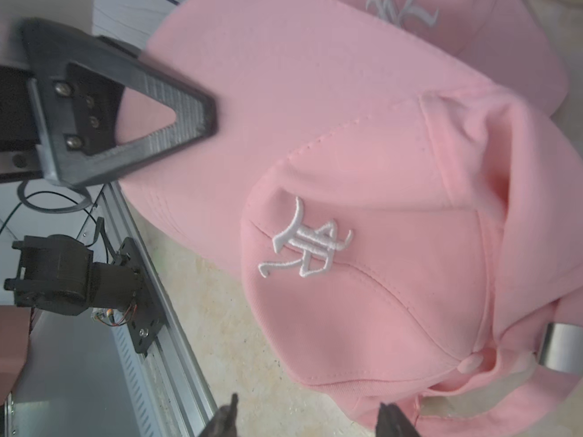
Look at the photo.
distance from camera to the spot at (x=397, y=47): 11 centimetres
distance from camera to the spot at (x=501, y=43): 22 centimetres
distance from camera to the spot at (x=247, y=318): 33 centimetres
distance from camera to the spot at (x=57, y=44): 13 centimetres
distance from camera to the spot at (x=41, y=424): 58 centimetres
distance from camera to the spot at (x=501, y=195): 10 centimetres
camera depth of the spot at (x=459, y=124): 9 centimetres
the spot at (x=57, y=44) to the spot at (x=501, y=43) dist: 27 centimetres
